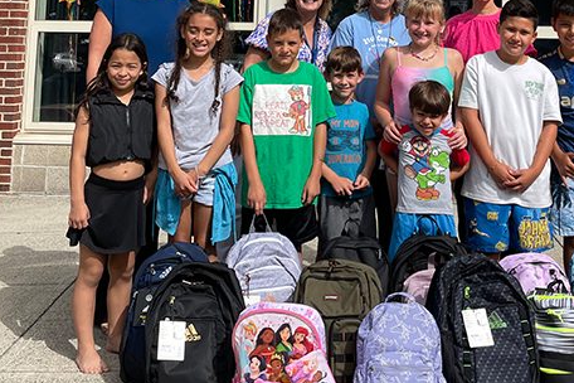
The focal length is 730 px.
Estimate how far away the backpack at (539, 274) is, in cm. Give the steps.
Endpoints: (499, 261), (569, 291)
Physical size: about 35.2 cm
Apparent size = sqrt((569 - 499)^2 + (291 - 261)^2) = 76 px
Depth = focal length * physical size / apparent size = 730 * 35.2 / 76 = 338.1 cm
